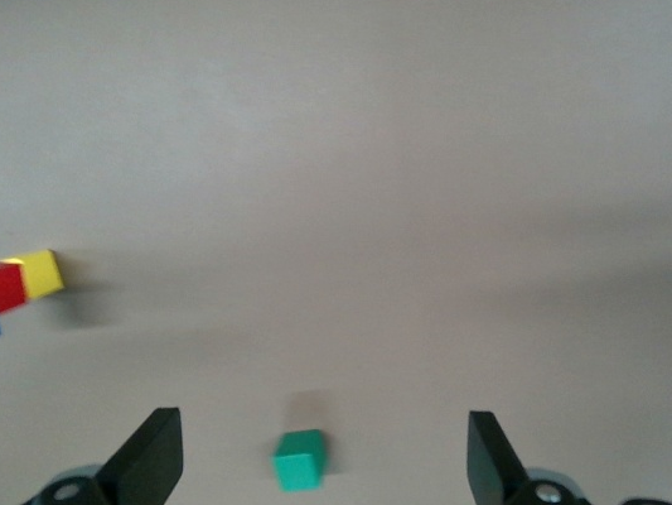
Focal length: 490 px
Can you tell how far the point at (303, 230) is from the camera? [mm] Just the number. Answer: 557
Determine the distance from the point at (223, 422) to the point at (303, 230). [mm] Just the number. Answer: 277
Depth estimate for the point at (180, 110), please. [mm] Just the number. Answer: 547
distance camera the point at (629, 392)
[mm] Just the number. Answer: 539
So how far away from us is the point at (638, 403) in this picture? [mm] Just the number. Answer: 540
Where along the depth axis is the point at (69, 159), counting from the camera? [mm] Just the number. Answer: 583
